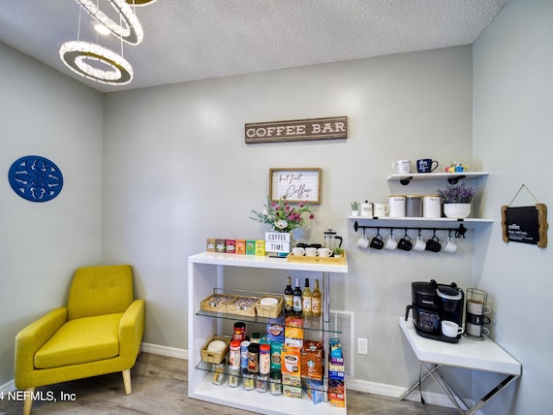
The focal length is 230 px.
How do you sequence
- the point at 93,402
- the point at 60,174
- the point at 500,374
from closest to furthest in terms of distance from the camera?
the point at 500,374, the point at 93,402, the point at 60,174

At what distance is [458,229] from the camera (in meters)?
1.65

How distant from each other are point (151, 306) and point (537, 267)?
2940mm

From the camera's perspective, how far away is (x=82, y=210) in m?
2.32

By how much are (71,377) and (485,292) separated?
9.73 feet

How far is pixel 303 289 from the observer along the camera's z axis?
1869 mm

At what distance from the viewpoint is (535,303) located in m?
1.12

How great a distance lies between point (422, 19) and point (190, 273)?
2402 millimetres

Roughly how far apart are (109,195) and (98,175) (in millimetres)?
248

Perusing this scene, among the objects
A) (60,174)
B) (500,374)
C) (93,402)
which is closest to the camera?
(500,374)

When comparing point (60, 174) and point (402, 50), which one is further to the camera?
point (60, 174)

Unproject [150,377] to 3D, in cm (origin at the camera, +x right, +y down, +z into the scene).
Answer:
(-109, 147, 197)

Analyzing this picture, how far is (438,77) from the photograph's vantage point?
172cm

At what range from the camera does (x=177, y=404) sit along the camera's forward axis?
1688 millimetres

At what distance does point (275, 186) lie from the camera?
201 cm

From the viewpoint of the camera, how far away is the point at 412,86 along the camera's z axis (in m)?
1.76

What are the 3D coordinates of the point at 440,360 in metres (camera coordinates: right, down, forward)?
(0.96, 0.89, 1.31)

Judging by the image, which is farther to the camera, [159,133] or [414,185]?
[159,133]

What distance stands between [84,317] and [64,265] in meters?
0.53

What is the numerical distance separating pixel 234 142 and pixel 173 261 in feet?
4.33

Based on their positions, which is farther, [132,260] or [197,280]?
[132,260]

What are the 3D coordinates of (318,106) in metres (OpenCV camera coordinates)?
(0.36, -0.87, 1.94)

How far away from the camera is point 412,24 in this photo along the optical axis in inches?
59.3
